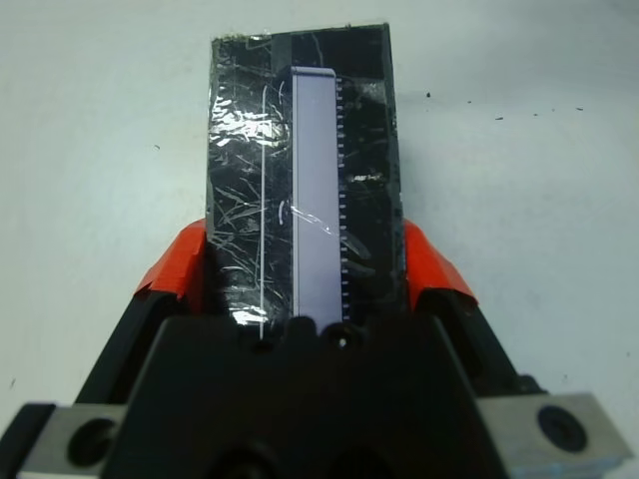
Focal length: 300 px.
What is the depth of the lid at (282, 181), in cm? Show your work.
Actual size ~ 6.2 cm
Edge pixels: (208, 187), (397, 173)
Size in the image = sqrt((397 - 208)**2 + (187 - 173)**2) = 190 px
Depth = focal length * actual size / size in the image = 300 * 6.2 / 190 = 9.8 cm
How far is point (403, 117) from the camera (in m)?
0.126
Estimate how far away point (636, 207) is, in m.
0.114
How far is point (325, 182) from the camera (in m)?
0.098
